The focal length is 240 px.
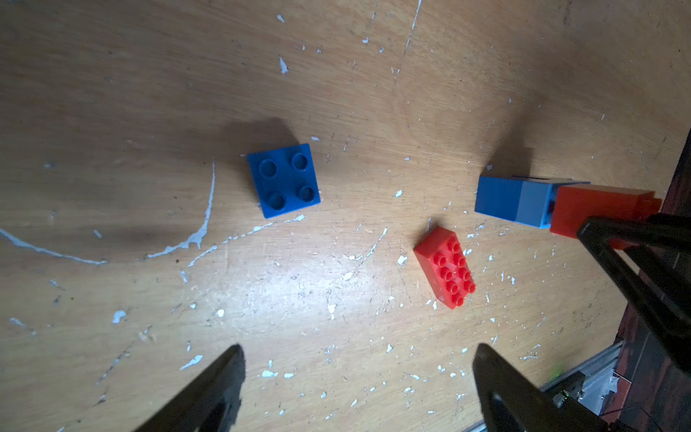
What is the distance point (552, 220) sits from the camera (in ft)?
0.591

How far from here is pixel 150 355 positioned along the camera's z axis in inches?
5.33

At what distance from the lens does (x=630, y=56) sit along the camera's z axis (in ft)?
0.990

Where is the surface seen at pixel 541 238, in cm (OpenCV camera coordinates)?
(23.7, 2.3, 30.5)

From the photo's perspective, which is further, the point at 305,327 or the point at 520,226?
the point at 520,226

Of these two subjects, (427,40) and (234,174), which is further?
(427,40)

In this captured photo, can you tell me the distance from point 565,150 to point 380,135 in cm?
25.7

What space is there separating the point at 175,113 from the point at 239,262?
0.080m

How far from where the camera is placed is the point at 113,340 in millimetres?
126

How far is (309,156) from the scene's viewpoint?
12.9 centimetres

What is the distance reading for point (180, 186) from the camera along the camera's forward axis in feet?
0.406

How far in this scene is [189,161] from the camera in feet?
0.404

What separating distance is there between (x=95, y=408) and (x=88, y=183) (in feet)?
0.373

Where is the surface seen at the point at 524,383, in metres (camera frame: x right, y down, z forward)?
(0.051, 0.046, 0.073)

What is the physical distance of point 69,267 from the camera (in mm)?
112

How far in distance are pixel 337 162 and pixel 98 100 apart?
0.375 ft

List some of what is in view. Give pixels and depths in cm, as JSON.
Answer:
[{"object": "dark blue brick", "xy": [283, 180], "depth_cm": 12.6}, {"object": "longer red lego brick", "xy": [444, 268], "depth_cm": 20.2}]

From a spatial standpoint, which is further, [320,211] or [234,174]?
[320,211]
